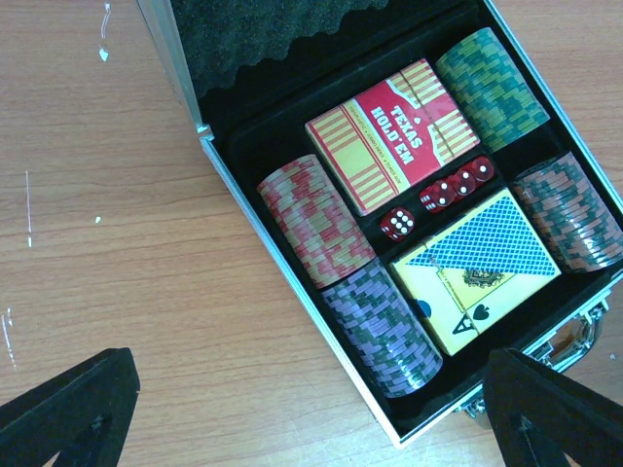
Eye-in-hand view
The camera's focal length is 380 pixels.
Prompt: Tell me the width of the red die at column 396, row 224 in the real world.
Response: 2.0 centimeters.

